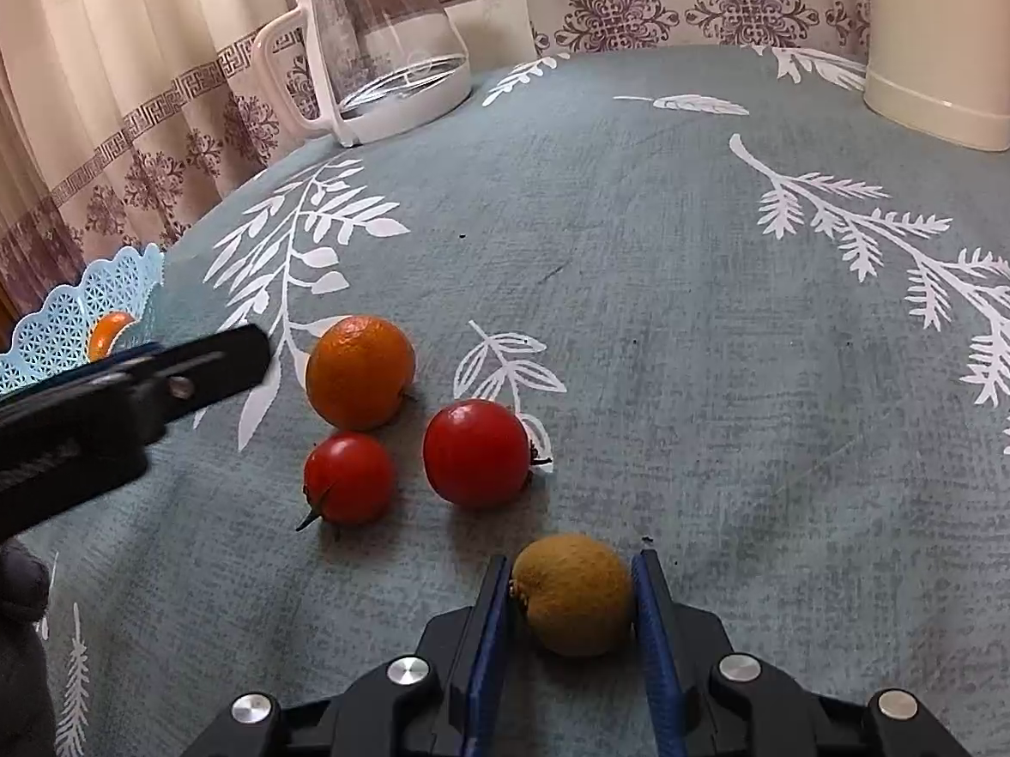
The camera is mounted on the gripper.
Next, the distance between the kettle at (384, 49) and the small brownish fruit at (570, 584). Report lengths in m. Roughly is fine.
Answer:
about 0.52 metres
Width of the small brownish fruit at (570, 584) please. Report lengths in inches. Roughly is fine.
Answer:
about 1 inch
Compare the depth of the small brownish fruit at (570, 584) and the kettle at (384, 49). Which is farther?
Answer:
the kettle
